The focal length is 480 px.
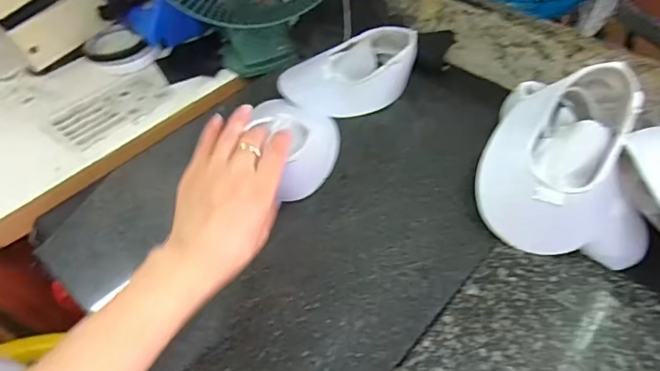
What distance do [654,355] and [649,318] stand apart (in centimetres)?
3.2

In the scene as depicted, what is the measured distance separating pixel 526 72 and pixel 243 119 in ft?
1.201

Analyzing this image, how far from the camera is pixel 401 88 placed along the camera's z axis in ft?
1.937

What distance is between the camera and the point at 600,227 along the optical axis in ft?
1.425

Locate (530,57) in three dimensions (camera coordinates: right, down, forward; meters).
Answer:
(0.242, -0.154, 0.578)

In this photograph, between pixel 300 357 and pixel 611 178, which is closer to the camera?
pixel 300 357

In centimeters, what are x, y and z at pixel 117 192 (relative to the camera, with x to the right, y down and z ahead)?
(-22.6, 0.7, 51.1)

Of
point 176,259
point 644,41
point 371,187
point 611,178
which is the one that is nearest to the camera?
point 176,259

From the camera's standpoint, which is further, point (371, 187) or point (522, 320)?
point (371, 187)

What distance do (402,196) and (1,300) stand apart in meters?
0.515

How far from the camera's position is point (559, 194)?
16.45 inches

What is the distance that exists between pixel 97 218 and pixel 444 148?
37.6 centimetres

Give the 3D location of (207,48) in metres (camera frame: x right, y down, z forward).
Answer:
(-0.175, -0.195, 0.682)

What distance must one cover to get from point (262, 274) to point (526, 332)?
0.756ft

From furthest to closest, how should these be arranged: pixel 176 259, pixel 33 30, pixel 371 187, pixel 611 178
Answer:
pixel 33 30 > pixel 371 187 > pixel 611 178 > pixel 176 259

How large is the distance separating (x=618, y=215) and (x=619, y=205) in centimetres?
1.0

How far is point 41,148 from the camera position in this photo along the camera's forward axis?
56.1 centimetres

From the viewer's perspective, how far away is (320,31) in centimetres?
66.1

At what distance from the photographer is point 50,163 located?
548 mm

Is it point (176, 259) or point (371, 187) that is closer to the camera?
point (176, 259)

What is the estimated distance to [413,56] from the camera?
58.3cm

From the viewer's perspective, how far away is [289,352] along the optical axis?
1.289ft

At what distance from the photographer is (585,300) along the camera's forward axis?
1.361ft
